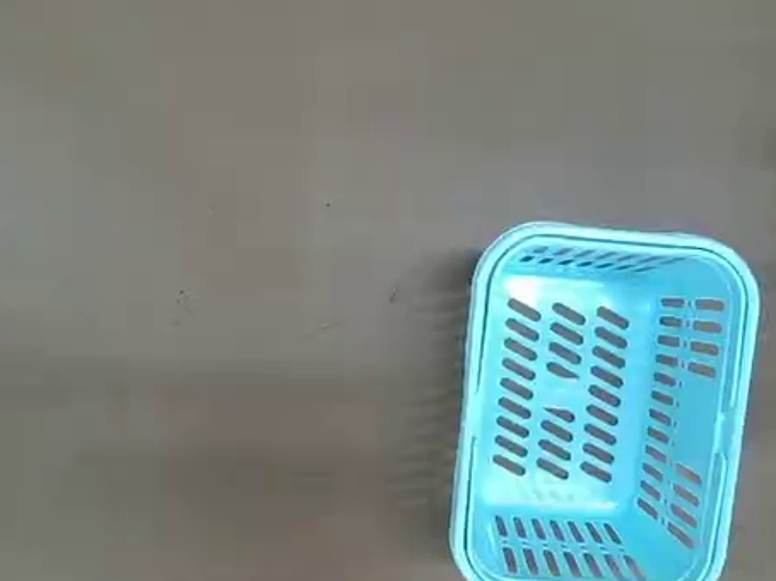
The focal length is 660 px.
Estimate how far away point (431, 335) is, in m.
0.61
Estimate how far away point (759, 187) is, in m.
0.60
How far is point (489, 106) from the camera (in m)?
0.59
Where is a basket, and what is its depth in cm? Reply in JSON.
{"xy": [609, 419], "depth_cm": 60.7}
